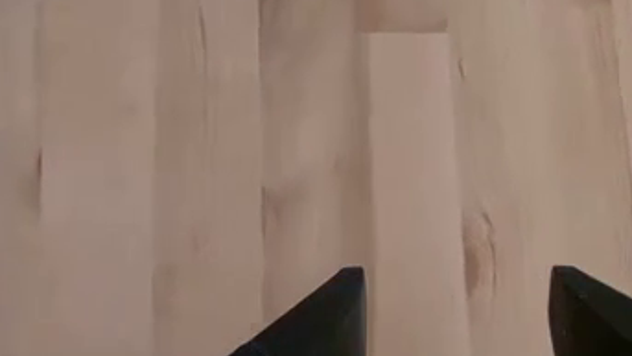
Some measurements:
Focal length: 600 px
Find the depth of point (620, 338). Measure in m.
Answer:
Close to 0.071 meters.
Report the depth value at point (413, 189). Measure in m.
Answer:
Roughly 0.276 meters from the viewpoint.
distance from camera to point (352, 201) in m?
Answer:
Around 0.274 meters.
